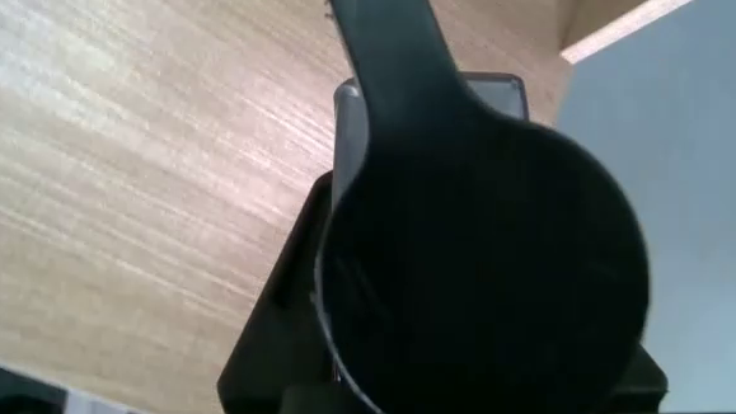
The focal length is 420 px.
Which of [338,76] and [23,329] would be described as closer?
[23,329]

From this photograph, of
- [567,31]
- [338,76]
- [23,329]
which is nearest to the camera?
[23,329]

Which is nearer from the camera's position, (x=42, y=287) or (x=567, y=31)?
(x=42, y=287)

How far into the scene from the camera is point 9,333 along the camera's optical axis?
209mm

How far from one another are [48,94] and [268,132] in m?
0.114

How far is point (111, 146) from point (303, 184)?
0.106 meters

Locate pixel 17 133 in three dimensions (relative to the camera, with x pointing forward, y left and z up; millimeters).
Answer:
(217, 180, 38)

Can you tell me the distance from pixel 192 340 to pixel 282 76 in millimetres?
164

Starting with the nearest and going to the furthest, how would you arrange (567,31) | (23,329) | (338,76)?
(23,329) → (338,76) → (567,31)

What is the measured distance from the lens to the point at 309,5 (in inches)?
10.68

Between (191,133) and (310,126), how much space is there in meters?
0.070

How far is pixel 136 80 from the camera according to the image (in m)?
0.236

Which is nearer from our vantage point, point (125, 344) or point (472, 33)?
point (125, 344)

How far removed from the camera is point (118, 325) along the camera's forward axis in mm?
223

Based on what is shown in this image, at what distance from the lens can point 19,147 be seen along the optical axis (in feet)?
0.711

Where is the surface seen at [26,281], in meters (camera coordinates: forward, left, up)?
(0.213, 0.172, -0.037)

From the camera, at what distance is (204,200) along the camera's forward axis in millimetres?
241

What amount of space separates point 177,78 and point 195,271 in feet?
0.366

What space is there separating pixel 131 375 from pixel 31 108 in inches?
5.87

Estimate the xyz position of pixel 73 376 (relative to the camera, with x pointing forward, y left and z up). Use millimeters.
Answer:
(215, 150, -86)

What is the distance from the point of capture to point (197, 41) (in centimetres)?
24.8

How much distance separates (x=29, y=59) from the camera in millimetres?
222

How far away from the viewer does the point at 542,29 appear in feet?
1.072
